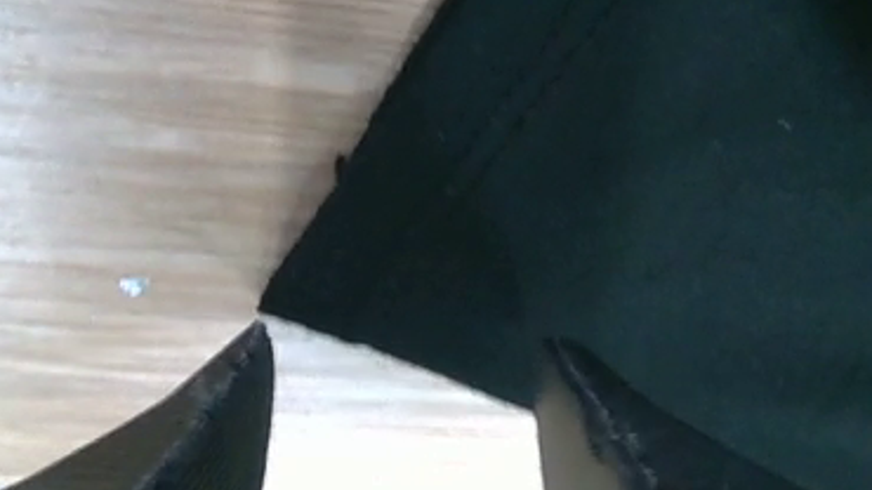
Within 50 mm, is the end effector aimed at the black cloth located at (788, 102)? No.
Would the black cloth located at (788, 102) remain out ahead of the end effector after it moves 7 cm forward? No.
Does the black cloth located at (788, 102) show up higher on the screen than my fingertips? Yes.
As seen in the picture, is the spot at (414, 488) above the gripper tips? No.
